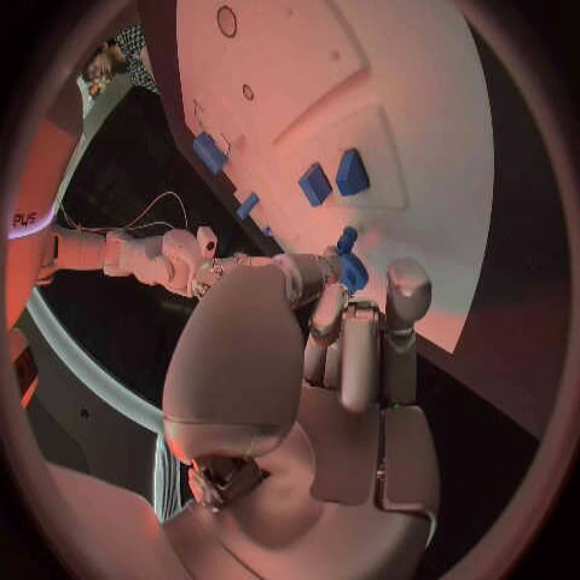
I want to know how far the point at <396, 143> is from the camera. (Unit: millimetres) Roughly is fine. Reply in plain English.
Looks like 60 mm.
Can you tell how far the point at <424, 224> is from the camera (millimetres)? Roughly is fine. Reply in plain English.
Estimated at 80 mm.
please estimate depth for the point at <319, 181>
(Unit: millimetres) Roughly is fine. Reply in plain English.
111 mm from the camera.
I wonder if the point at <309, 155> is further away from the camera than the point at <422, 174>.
Yes
